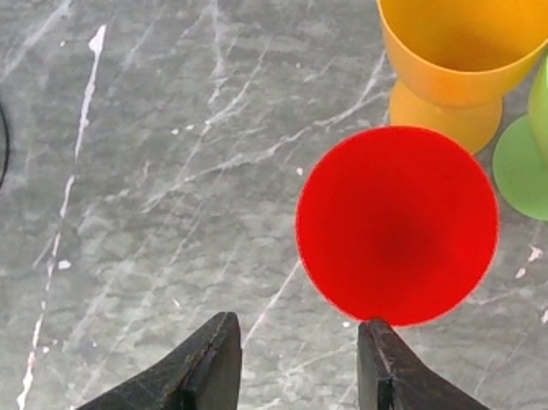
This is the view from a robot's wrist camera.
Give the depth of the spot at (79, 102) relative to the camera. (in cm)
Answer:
47.9 centimeters
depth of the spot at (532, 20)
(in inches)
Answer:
12.5 inches
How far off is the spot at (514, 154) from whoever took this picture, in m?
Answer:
0.415 meters
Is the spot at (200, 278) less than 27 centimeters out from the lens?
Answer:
no
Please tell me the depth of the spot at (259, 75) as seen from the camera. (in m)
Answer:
0.459 meters
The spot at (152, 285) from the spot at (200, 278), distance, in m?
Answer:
0.034 meters
